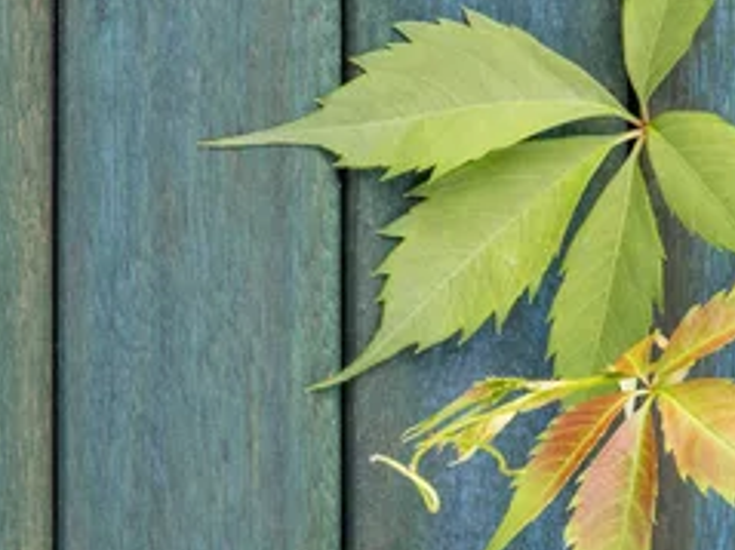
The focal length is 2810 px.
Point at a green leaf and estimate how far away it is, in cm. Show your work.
Pixel: (444, 99)
Endpoints: (210, 142), (591, 78)
Size in pixels = sqrt((591 - 210)^2 + (142 - 78)^2) = 386 px
Physical size: about 8.0 cm
Distance = focal length * physical size / size in pixels = 2810 * 8.0 / 386 = 58.2 cm
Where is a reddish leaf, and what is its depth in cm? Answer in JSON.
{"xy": [613, 533], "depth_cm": 56.5}
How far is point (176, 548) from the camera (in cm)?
59.7
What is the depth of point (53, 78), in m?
0.60
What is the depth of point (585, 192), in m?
0.59
